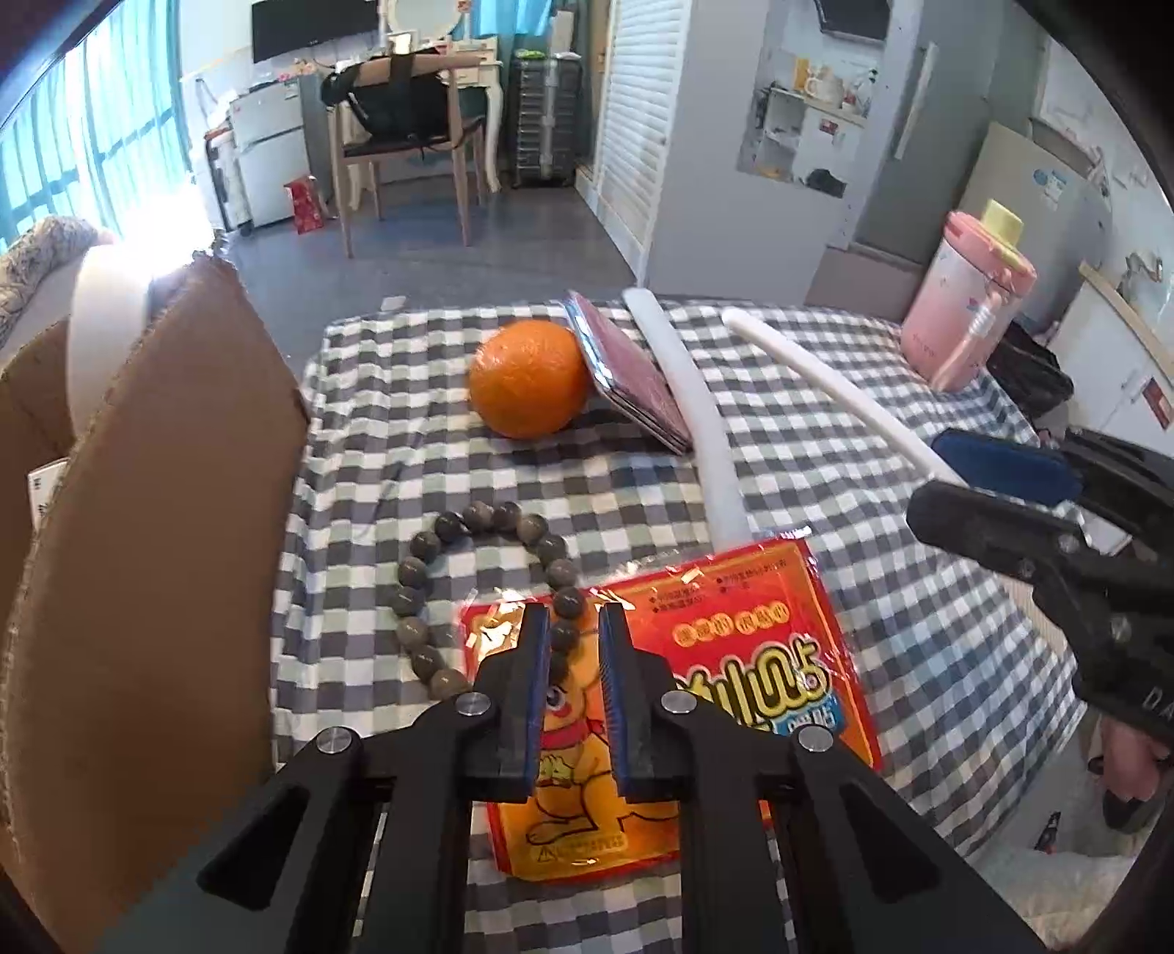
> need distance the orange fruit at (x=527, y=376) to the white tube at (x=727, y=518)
It's about 0.099 meters.
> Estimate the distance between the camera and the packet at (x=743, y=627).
0.147 meters.
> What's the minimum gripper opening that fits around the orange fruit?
I'd estimate 0.050 meters.
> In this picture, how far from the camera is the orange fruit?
0.177 meters, roughly.
